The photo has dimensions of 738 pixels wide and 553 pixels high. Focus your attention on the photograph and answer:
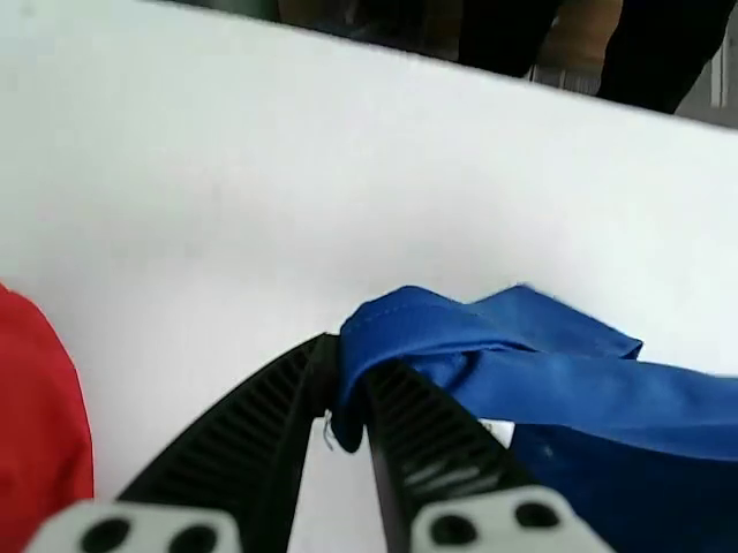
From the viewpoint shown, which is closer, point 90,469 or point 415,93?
point 90,469

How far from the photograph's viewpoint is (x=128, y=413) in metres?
0.34

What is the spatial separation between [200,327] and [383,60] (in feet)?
0.92

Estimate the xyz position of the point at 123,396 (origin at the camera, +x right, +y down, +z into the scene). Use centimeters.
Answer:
(-16.3, 8.1, 34.9)

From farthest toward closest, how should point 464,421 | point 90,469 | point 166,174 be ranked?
1. point 166,174
2. point 90,469
3. point 464,421

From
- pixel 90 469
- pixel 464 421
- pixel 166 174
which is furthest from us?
pixel 166 174

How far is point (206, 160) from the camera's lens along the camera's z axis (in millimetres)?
422

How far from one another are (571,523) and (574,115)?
0.44 m

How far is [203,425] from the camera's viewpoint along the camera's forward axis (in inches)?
3.84

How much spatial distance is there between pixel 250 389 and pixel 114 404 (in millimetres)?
284

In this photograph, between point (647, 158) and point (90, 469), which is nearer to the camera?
point (90, 469)

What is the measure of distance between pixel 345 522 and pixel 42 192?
333 millimetres

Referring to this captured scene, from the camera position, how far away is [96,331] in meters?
0.36

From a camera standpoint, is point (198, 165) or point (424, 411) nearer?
point (424, 411)

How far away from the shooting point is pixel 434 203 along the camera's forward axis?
41.5 centimetres

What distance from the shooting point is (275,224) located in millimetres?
403

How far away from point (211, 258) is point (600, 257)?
0.973ft

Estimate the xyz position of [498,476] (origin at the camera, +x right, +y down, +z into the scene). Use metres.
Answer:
(0.021, 0.033, 0.086)

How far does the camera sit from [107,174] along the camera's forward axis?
1.357 ft

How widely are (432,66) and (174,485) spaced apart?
0.45 m

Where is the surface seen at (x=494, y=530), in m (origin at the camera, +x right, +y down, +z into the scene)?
(0.017, 0.035, 0.072)

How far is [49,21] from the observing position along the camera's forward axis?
0.47 metres

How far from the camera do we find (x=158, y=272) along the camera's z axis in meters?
0.38
